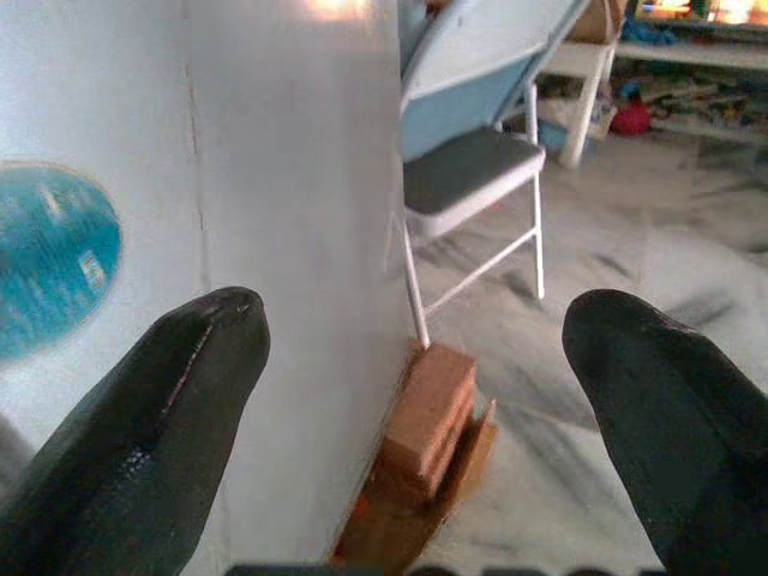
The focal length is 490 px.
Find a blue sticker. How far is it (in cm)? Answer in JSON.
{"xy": [60, 227], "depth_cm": 16.9}
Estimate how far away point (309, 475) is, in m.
0.437
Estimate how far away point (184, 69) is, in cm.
20.7
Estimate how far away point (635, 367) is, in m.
0.079
